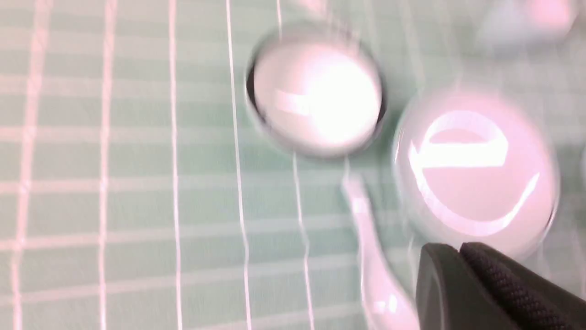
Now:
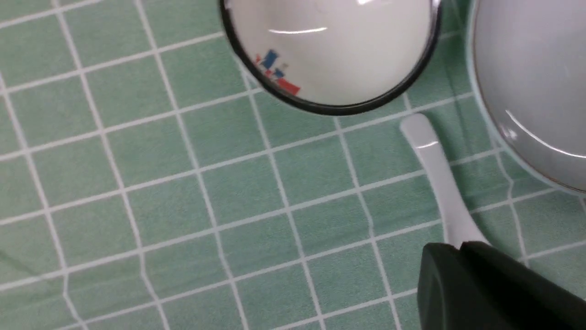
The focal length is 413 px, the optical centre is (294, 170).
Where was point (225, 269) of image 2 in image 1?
[176, 270]
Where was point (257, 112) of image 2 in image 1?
[236, 143]
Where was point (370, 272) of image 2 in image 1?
[299, 295]
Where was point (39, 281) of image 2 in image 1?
out of view
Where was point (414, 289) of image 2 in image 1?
[330, 316]
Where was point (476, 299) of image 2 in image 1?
on the gripper
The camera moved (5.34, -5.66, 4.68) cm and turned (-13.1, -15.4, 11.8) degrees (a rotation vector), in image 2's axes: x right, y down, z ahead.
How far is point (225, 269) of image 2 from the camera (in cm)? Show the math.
Match in image 1: (176, 270)
Lens distortion: small
With the camera's turn undone = (176, 270) rotated by (13.1, 15.4, -11.8) degrees = (303, 182)
Parallax in y = 182 - 269 = -87 px
Pixels from centre = 182 - 170 = 12 px
Depth = (focal length * move down - pixels from centre * move ahead) / parallax = (413 * (-5.66) - 12 * 4.68) / (-87) = (-2337.58 - 56.16) / (-87) = -2393.74 / (-87) = 27.5 cm
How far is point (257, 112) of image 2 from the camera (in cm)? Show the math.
Match in image 1: (236, 143)
Lens distortion: small
With the camera's turn undone = (236, 143) rotated by (13.1, 15.4, -11.8) degrees = (333, 47)
Parallax in x = 333 - 257 = 76 px
Pixels from centre = 333 - 294 = 39 px
Depth = (focal length * move right - pixels from centre * move ahead) / parallax = (413 * 5.34 - 39 * 4.68) / 76 = (2205.42 - 182.52) / 76 = 2022.9 / 76 = 26.6 cm
